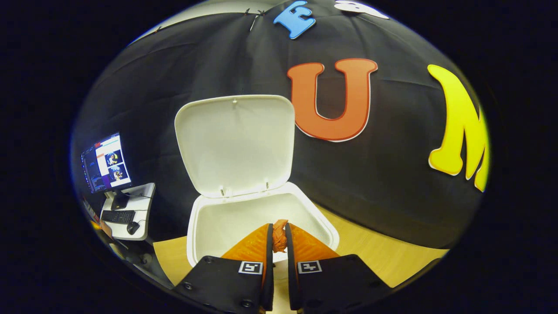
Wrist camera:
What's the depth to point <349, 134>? 34.5 centimeters
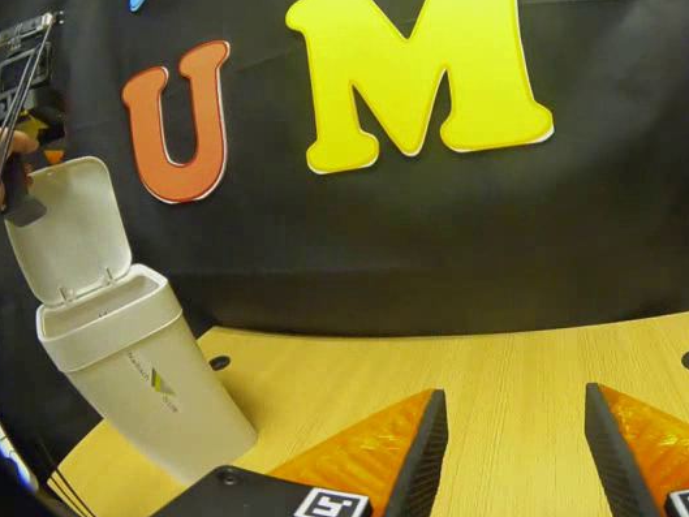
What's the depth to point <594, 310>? 59.4 centimeters
